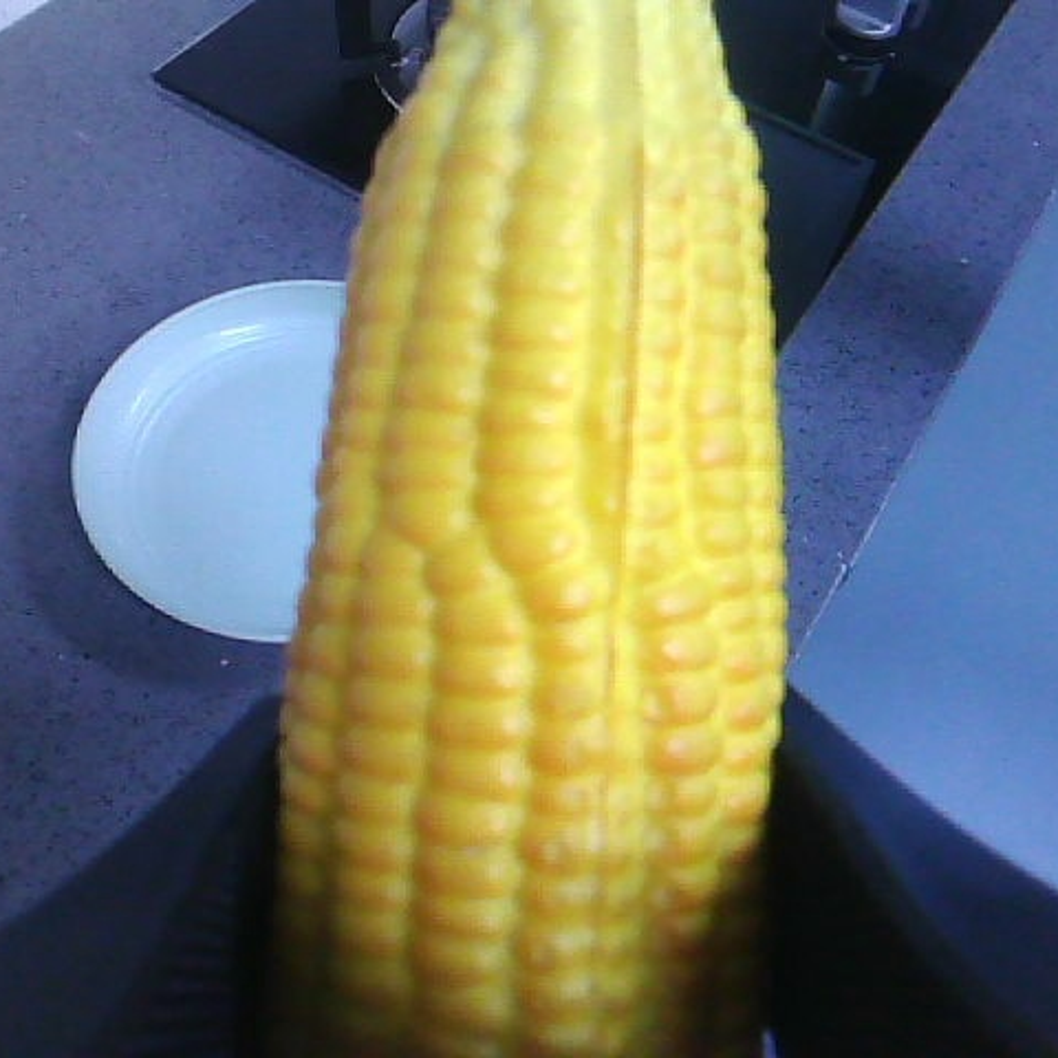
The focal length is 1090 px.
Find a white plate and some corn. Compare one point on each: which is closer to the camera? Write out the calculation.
White plate: pixel (197, 446), depth: about 51.5 cm
Corn: pixel (541, 649), depth: about 8.5 cm
Depths: 8.5 < 51.5
Closer: corn
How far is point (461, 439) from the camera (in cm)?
8.7
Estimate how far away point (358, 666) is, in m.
0.09
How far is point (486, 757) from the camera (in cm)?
8.4
